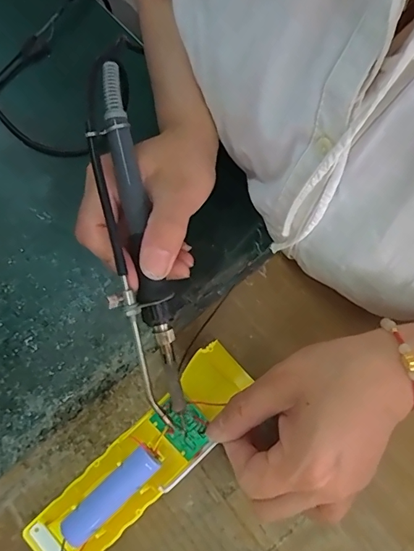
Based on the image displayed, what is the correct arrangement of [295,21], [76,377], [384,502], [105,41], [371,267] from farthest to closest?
[105,41] → [76,377] → [384,502] → [371,267] → [295,21]

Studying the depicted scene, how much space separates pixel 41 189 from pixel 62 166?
0.026 metres

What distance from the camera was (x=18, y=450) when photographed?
0.925 feet

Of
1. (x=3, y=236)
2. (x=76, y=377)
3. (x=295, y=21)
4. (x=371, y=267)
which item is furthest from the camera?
(x=3, y=236)

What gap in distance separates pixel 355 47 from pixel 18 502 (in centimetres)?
31.3

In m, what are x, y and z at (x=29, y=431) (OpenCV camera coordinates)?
(-0.120, 0.105, 0.288)

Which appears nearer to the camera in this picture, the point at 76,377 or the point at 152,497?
the point at 152,497

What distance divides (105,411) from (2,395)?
0.075 m

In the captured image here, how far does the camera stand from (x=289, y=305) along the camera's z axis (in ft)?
0.985

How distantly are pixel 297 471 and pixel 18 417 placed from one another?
0.192 m

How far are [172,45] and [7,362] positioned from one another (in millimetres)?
249

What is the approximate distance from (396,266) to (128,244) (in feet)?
0.483

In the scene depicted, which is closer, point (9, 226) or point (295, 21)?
point (295, 21)

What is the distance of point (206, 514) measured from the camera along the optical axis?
0.267m

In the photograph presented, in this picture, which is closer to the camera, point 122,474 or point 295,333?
point 122,474

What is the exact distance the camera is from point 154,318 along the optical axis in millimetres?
236

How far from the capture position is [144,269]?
0.226 metres

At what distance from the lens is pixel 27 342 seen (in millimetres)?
308

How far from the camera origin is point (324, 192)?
0.221 meters

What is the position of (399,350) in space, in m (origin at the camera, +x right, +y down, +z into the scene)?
(0.098, 0.038, 0.219)

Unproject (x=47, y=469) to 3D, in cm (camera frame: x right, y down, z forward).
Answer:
(-10.2, 12.5, 27.5)

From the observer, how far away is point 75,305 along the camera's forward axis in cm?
31.7

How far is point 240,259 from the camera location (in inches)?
12.88
